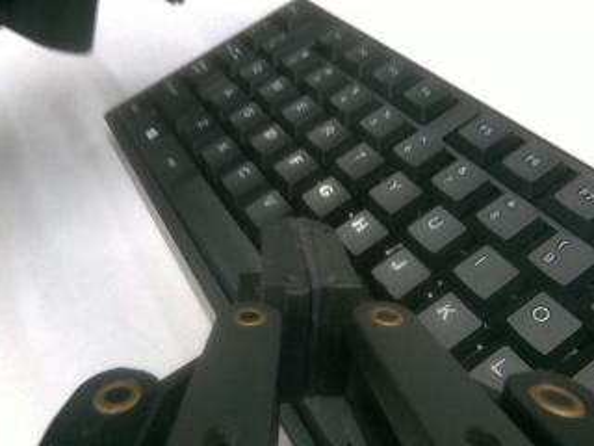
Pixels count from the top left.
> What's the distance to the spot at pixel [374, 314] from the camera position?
2.8 inches.
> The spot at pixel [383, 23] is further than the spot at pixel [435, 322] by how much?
4.6 inches.
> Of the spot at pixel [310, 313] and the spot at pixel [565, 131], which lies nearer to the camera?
The spot at pixel [310, 313].
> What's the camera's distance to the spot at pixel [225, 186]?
6.2 inches.
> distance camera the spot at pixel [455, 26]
8.7 inches.
